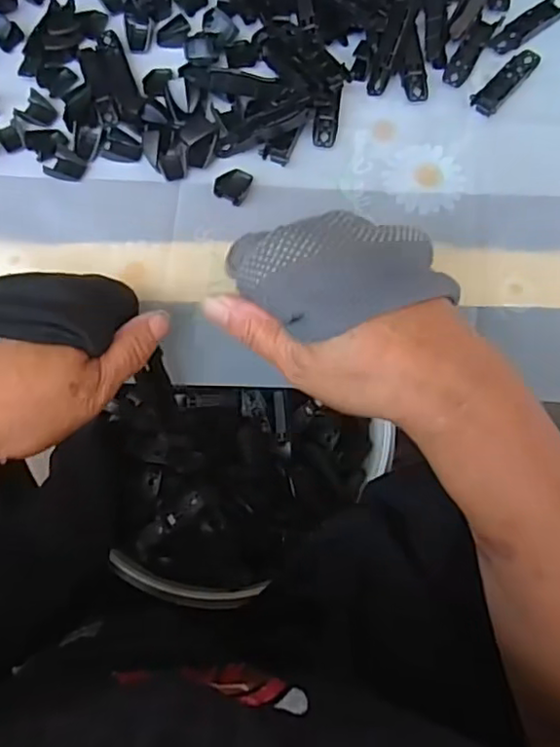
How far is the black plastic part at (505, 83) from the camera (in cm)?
39.9
